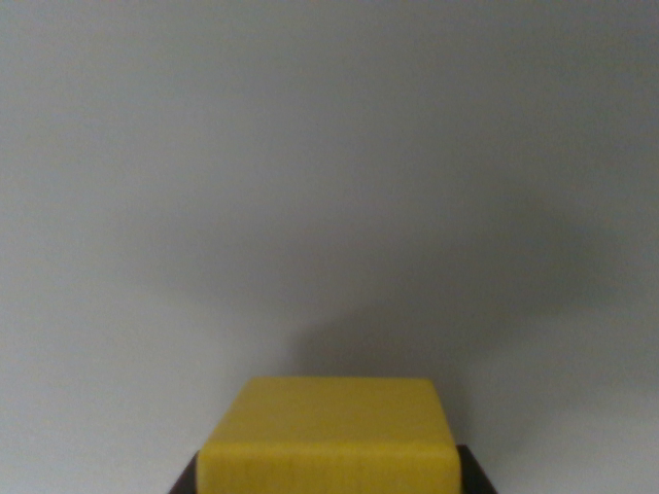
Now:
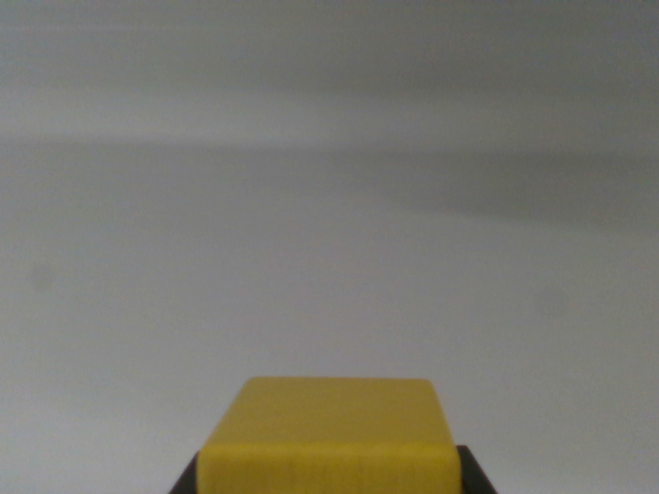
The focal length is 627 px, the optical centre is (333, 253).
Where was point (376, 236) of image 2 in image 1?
[358, 147]
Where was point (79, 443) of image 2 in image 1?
out of view
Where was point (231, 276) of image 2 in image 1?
[86, 227]
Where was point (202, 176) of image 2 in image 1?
[27, 37]
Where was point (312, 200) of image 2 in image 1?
[235, 78]
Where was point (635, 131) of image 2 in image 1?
out of view
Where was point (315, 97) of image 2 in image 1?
out of view
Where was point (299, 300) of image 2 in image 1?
[214, 271]
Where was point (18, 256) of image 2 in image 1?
out of view
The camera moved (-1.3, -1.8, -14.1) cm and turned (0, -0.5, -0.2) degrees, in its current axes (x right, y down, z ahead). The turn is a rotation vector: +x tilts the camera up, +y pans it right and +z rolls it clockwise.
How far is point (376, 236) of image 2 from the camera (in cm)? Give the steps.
Same point in image 1: (358, 147)
Lens distortion: small
With the camera's turn undone = (358, 147) rotated by (0, 0.5, 0.2) degrees = (364, 147)
Parallax in y = 147 − 236 = -89 px
Pixels from centre = 147 − 253 = -106 px
Depth = (focal length × move down − pixels from centre × move ahead) ÷ parallax = (627 × (-1.8) − (-106) × (-14.1)) ÷ (-89) = (-1128.6 − 1494.6) ÷ (-89) = -2623.2 ÷ (-89) = 29.5 cm
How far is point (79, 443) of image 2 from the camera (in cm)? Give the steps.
Same point in image 1: out of view, so can't triangulate
Depth ≈ 32.3 cm
